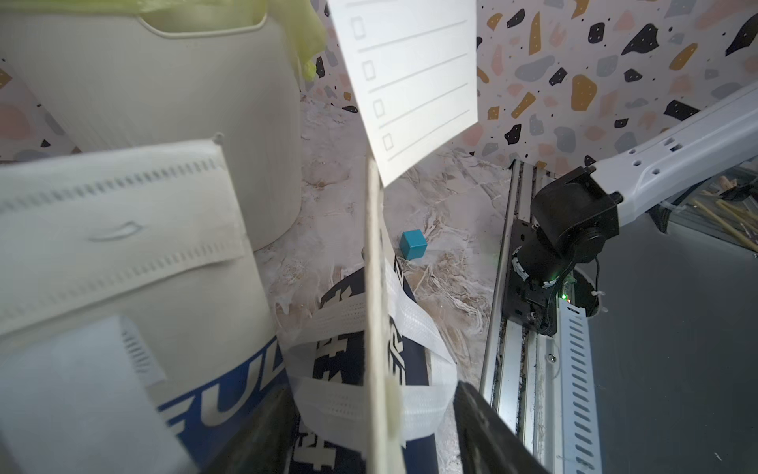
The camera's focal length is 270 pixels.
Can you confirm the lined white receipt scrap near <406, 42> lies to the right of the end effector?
yes
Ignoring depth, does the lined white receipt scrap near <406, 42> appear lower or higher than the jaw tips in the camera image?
higher
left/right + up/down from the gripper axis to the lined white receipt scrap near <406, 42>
right by 1.2 centimeters and up by 10.6 centimeters
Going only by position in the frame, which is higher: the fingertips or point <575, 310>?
point <575, 310>
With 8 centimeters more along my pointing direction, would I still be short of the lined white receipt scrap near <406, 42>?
no
